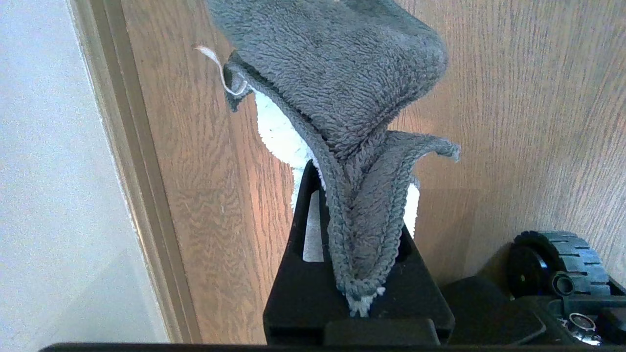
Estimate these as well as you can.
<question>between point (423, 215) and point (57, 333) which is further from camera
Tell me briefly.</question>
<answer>As for point (423, 215) and point (57, 333), the farther away is point (423, 215).</answer>
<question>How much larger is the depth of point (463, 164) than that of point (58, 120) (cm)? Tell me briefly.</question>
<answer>Along the optical axis, point (463, 164) is offset behind point (58, 120) by 13.1 centimetres.</answer>
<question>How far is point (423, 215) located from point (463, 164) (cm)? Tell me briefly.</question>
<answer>Point (423, 215) and point (463, 164) are 9.9 centimetres apart.</answer>
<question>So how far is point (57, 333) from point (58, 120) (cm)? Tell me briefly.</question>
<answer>Taking depth into account, point (57, 333) and point (58, 120) are 23.9 centimetres apart.</answer>
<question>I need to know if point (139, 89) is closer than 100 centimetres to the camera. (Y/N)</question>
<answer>Y</answer>
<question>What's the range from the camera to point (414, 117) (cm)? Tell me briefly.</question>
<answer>In camera coordinates, point (414, 117) has a depth of 44.4 centimetres.</answer>
